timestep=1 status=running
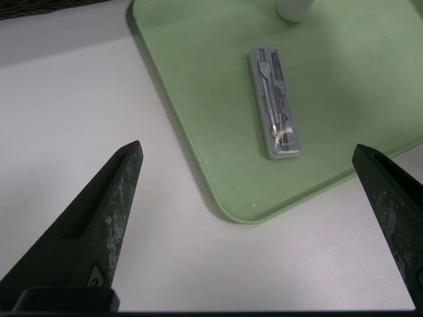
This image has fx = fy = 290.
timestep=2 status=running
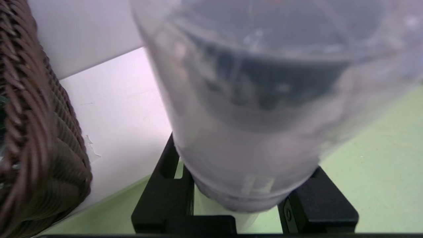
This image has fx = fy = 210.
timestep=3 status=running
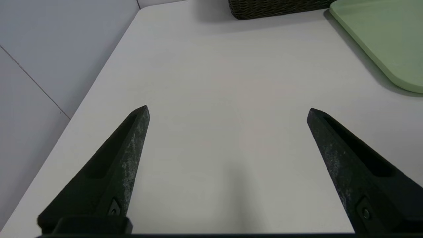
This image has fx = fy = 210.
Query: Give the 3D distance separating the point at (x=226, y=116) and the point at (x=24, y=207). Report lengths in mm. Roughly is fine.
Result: approx. 232 millimetres
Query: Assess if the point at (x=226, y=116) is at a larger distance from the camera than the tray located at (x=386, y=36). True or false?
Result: false
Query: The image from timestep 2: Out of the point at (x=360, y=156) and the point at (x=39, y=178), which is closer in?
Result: the point at (x=39, y=178)
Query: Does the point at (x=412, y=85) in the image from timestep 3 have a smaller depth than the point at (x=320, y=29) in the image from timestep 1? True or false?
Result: true
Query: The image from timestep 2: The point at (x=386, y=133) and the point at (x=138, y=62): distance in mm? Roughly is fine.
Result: approx. 261 millimetres
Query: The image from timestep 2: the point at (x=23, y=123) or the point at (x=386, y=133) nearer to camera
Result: the point at (x=23, y=123)
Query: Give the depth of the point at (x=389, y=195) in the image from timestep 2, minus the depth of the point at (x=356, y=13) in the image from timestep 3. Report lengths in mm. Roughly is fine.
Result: -228 millimetres
